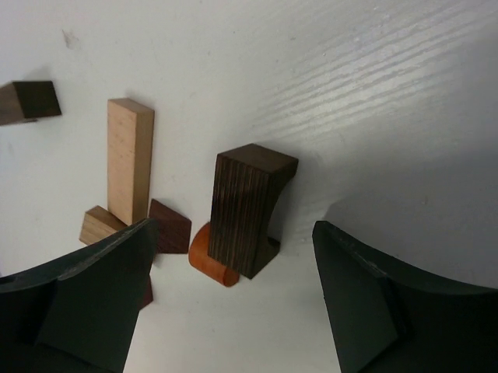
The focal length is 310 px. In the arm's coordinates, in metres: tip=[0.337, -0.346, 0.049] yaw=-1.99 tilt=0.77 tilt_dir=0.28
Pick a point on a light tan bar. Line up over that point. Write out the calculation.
Light tan bar: at (130, 159)
Spot straight below the gripper: (234, 225)
Offset right in the picture ≈ -0.095 m
Offset up in the picture ≈ 0.019 m
Picture right, in the arm's axes = (cos(yaw), sin(yaw)) = (cos(-1.99), sin(-1.99)) = (-0.407, -0.913)
Picture up, in the arm's axes = (-sin(yaw), cos(yaw)) = (0.913, -0.407)
Move = offset right * picture right + offset up * picture up = -0.095 * (-0.407, -0.913) + 0.019 * (0.913, -0.407) = (0.056, 0.079) m
Goal = tip + move = (0.337, -0.346) + (0.056, 0.079) = (0.393, -0.267) m
Distance to move = sqrt(0.056^2 + 0.079^2) = 0.097 m
Lined up already (within 0.02 m)? 0.097 >= 0.02, so no
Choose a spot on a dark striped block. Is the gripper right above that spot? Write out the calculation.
Dark striped block: at (245, 205)
Spot straight below the gripper: (234, 225)
Offset right in the picture ≈ 0.007 m
Offset up in the picture ≈ 0.013 m
Picture right, in the arm's axes = (cos(yaw), sin(yaw)) = (cos(-1.99), sin(-1.99)) = (-0.407, -0.913)
Picture up, in the arm's axes = (-sin(yaw), cos(yaw)) = (0.913, -0.407)
Move = offset right * picture right + offset up * picture up = 0.007 * (-0.407, -0.913) + 0.013 * (0.913, -0.407) = (0.009, -0.012) m
Goal = tip + move = (0.337, -0.346) + (0.009, -0.012) = (0.346, -0.358) m
Distance to move = sqrt(0.009^2 + (-0.012)^2) = 0.015 m
Lined up (within 0.02 m)? 0.015 < 0.02, so yes
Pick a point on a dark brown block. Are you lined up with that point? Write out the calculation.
Dark brown block: at (30, 102)
Spot straight below the gripper: (234, 225)
Offset right in the picture ≈ -0.205 m
Offset up in the picture ≈ 0.054 m
Picture right, in the arm's axes = (cos(yaw), sin(yaw)) = (cos(-1.99), sin(-1.99)) = (-0.407, -0.913)
Picture up, in the arm's axes = (-sin(yaw), cos(yaw)) = (0.913, -0.407)
Move = offset right * picture right + offset up * picture up = -0.205 * (-0.407, -0.913) + 0.054 * (0.913, -0.407) = (0.133, 0.165) m
Goal = tip + move = (0.337, -0.346) + (0.133, 0.165) = (0.470, -0.181) m
Distance to move = sqrt(0.133^2 + 0.165^2) = 0.212 m
Lined up (within 0.02 m)? 0.212 >= 0.02, so no
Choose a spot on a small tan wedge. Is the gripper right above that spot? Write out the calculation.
Small tan wedge: at (99, 225)
Spot straight below the gripper: (234, 225)
Offset right in the picture ≈ -0.127 m
Offset up in the picture ≈ -0.034 m
Picture right, in the arm's axes = (cos(yaw), sin(yaw)) = (cos(-1.99), sin(-1.99)) = (-0.407, -0.913)
Picture up, in the arm's axes = (-sin(yaw), cos(yaw)) = (0.913, -0.407)
Move = offset right * picture right + offset up * picture up = -0.127 * (-0.407, -0.913) + (-0.034) * (0.913, -0.407) = (0.021, 0.130) m
Goal = tip + move = (0.337, -0.346) + (0.021, 0.130) = (0.358, -0.216) m
Distance to move = sqrt(0.021^2 + 0.130^2) = 0.132 m
Lined up (within 0.02 m)? 0.132 >= 0.02, so no
